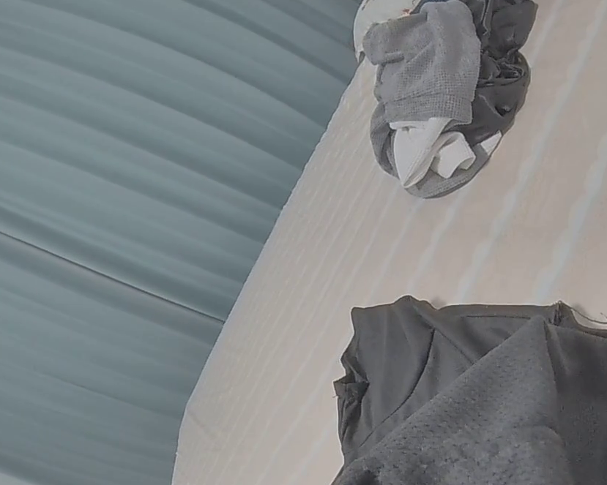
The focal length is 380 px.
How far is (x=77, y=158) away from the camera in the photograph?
149.8 cm

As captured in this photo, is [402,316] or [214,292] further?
[214,292]

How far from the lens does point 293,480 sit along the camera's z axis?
413 mm

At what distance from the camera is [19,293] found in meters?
1.608

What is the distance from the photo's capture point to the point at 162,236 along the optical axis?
165.2cm

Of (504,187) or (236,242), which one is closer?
(504,187)

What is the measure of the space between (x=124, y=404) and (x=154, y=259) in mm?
871

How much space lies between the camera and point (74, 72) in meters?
1.395

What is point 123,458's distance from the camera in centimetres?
194.4

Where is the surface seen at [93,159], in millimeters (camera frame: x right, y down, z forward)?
(-875, -375, 1512)

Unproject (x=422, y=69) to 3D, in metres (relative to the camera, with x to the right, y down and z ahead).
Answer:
(0.116, -0.177, 0.365)

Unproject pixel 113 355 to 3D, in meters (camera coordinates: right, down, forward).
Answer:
(-0.974, 0.536, 1.767)

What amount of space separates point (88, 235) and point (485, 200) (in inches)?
66.58

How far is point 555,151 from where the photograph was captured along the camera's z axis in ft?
0.934

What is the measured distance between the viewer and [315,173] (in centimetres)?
110.8

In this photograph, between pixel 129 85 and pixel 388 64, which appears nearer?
pixel 388 64

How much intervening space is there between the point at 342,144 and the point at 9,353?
194.7cm

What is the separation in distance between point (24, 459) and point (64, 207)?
1.629 meters

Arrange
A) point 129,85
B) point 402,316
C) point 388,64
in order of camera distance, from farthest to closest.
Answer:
point 129,85, point 388,64, point 402,316

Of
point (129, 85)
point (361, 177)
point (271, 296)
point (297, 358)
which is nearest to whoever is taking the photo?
point (297, 358)

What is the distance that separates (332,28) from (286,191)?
2.370 ft

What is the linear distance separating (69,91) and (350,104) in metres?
1.152

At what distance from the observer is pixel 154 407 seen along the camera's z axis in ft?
6.204
